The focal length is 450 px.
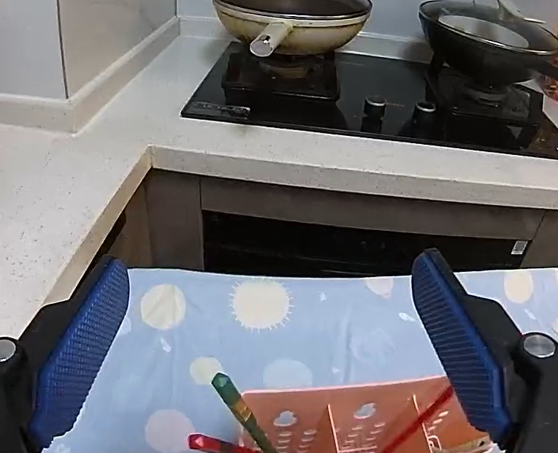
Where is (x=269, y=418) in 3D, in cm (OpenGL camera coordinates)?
(-0.6, -13.9, -30.2)

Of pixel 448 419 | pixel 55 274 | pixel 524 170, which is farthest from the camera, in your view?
pixel 524 170

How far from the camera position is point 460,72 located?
0.837m

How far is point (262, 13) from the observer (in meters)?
0.709

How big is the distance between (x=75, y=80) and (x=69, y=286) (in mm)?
370

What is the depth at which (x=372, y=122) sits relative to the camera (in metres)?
0.770

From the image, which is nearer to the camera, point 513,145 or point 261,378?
point 261,378

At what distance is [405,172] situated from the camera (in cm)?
65.9

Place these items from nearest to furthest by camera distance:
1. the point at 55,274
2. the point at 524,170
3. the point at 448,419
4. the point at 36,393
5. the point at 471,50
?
the point at 36,393 → the point at 448,419 → the point at 55,274 → the point at 524,170 → the point at 471,50

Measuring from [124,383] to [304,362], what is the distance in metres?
0.184

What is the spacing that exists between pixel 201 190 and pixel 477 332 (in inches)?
25.88

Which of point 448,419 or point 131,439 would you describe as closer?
point 448,419

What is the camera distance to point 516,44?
28.99 inches

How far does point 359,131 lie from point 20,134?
0.579 m

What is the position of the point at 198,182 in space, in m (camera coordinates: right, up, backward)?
(-0.129, 0.069, -0.708)

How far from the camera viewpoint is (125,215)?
61.4 centimetres

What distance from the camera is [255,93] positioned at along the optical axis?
823 millimetres

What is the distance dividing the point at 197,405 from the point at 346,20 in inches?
26.12

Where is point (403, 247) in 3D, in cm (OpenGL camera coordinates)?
(21.6, -4.1, -76.5)

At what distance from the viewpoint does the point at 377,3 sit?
102.3 centimetres

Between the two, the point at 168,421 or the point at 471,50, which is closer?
the point at 168,421

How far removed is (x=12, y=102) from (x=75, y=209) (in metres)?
0.288

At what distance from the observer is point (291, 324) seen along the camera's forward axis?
19.39 inches
